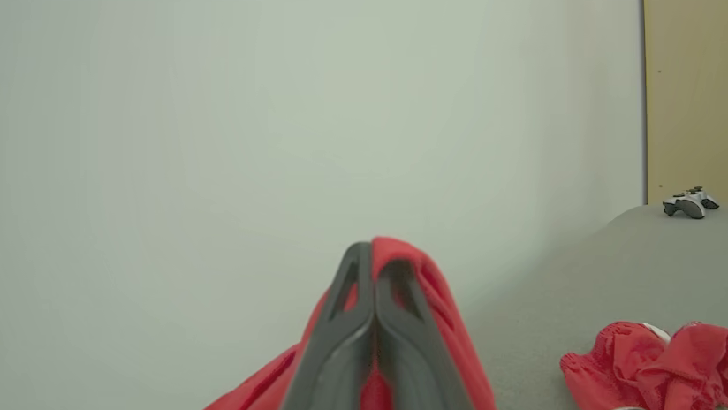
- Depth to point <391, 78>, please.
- 0.885m
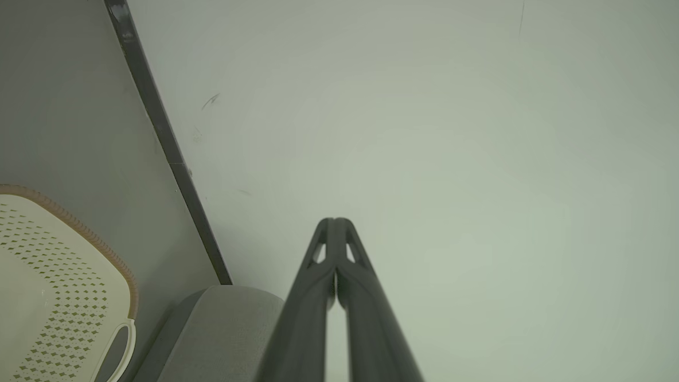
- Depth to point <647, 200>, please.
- 0.774m
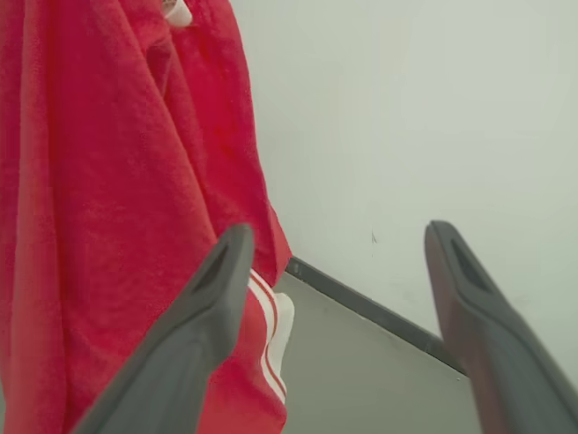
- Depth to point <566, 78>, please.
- 0.567m
